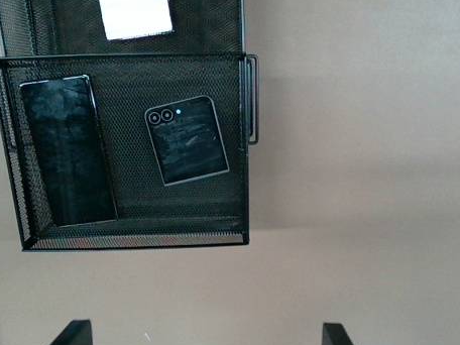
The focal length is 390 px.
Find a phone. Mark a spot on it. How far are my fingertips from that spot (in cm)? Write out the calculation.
Where the fingertips would meet: at (210, 332), depth ≈ 16.4 cm
Phone: at (60, 105), depth ≈ 40.6 cm
Forward = object depth - fingertip depth = 40.6 - 16.4 = 24.2 cm
Right of the fingertips ≈ -17.4 cm
Down from the fingertips ≈ -14.8 cm
Total distance = √(forward² + right² + down²) = √(24.2² + (-17.4)² + (-14.8)²) = 33.3 cm
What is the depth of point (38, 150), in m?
0.425
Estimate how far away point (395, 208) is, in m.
0.584
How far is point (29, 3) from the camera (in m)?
0.439
